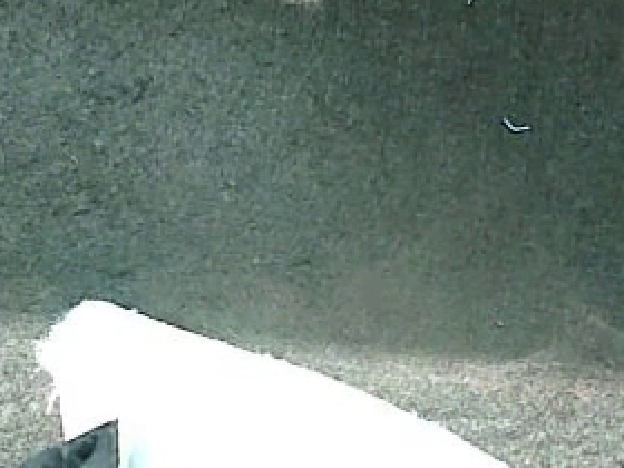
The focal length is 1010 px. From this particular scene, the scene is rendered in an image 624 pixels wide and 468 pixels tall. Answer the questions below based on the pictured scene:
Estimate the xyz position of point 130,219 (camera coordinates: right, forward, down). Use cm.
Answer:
(-4.1, 22.7, -0.3)

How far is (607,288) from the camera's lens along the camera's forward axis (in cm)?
25.6

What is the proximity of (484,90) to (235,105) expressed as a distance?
5.8cm

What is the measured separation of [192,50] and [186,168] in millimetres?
26

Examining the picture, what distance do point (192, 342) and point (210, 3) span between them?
0.250 feet

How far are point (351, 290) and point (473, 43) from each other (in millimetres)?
63

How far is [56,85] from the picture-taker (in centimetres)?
21.9

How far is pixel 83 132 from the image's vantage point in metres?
0.222

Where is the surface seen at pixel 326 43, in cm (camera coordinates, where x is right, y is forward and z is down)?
(0.3, 23.2, -4.3)

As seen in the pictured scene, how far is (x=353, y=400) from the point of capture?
0.242 m

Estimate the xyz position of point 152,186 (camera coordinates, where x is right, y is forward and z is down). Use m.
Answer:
(-0.036, 0.227, -0.011)

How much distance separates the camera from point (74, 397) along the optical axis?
0.731ft

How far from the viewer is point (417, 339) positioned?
247mm

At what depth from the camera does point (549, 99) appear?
0.247 m

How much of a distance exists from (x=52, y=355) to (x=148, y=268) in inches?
1.17

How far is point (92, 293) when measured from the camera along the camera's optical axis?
0.227 meters

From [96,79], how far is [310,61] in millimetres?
48

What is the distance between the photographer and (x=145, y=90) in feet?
0.735
